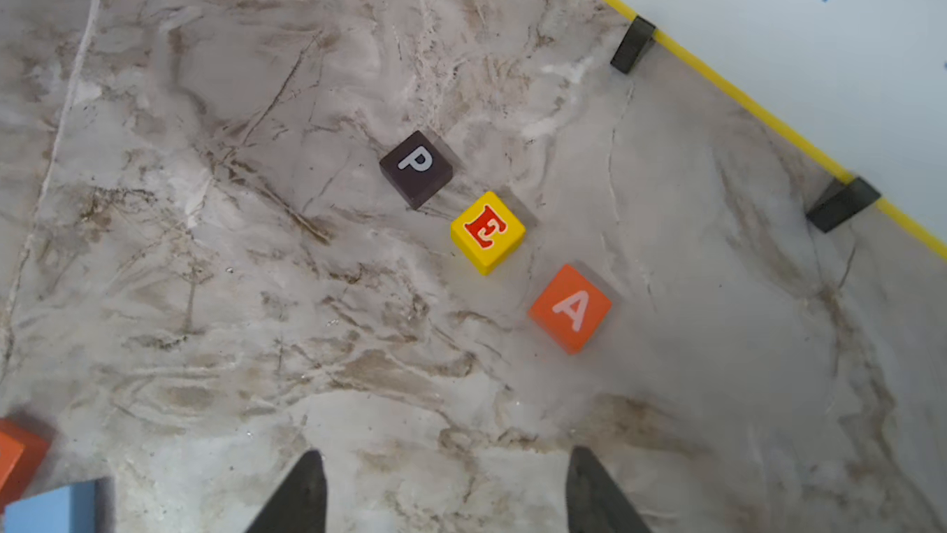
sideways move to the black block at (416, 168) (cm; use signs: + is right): -1.8
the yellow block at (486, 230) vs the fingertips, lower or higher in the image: higher
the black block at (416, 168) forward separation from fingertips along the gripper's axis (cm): 17.7
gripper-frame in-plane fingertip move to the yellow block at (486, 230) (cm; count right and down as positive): 1.9, 3.1
